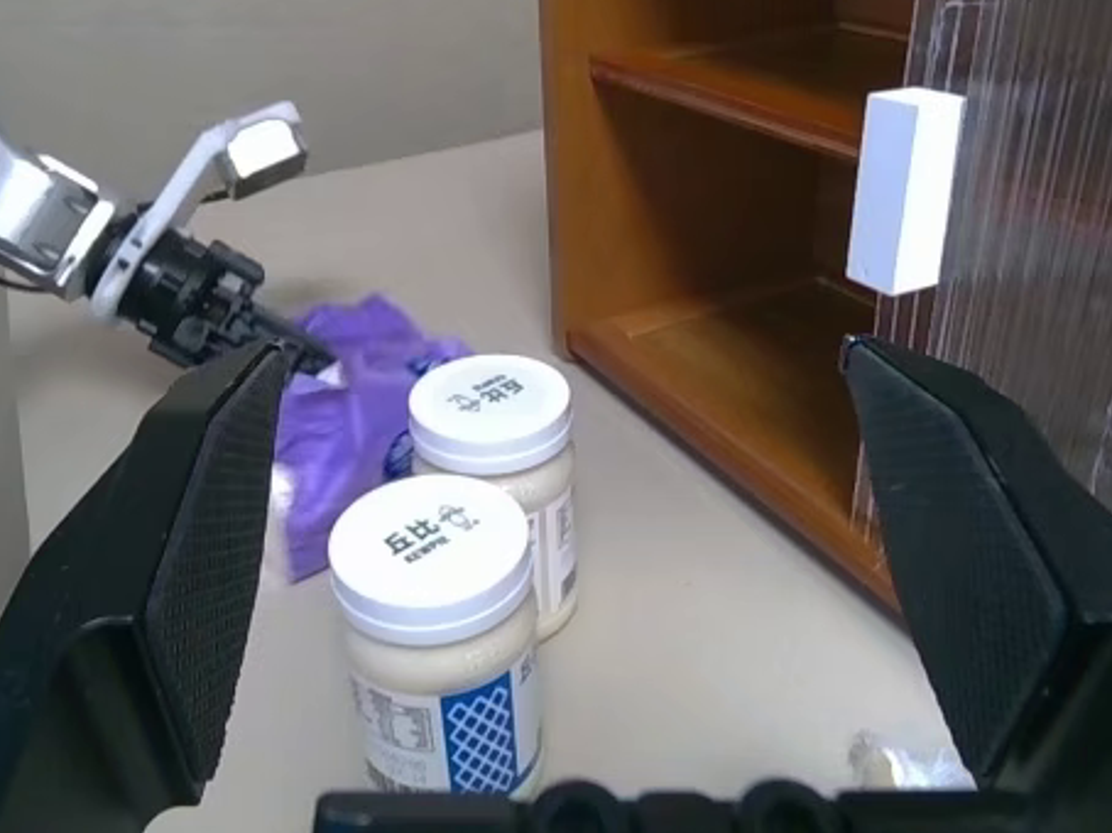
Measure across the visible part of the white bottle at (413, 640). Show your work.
True size ≈ 5.2 cm
Edges: (347, 647), (535, 630)
Apparent size = √((535 - 347)² + (647 - 630)²) = 189 px
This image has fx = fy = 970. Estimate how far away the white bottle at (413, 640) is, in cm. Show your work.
Distance from the camera = focal length · true size / apparent size = 970 · 5.2 / 189 = 26.7 cm
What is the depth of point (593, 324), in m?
0.510
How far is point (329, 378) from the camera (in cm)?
45.9
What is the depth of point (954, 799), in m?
0.060
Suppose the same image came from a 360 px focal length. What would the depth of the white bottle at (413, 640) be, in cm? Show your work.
Distance from the camera = focal length · true size / apparent size = 360 · 5.2 / 189 = 9.9 cm
